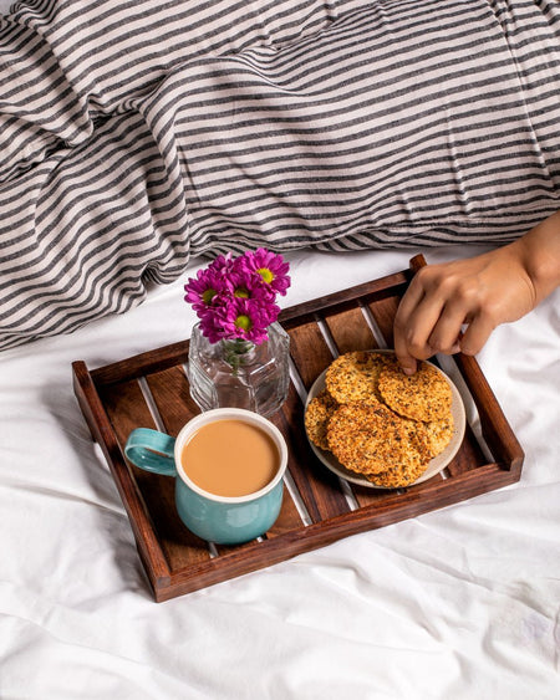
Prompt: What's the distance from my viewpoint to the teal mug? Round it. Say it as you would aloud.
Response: one hundred thirteen centimetres

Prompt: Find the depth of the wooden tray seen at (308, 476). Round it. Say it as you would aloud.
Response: one hundred twenty-four centimetres

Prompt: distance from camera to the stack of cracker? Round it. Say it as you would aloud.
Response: one hundred twenty-two centimetres

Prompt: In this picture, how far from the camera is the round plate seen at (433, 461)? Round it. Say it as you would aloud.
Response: one hundred twenty-two centimetres

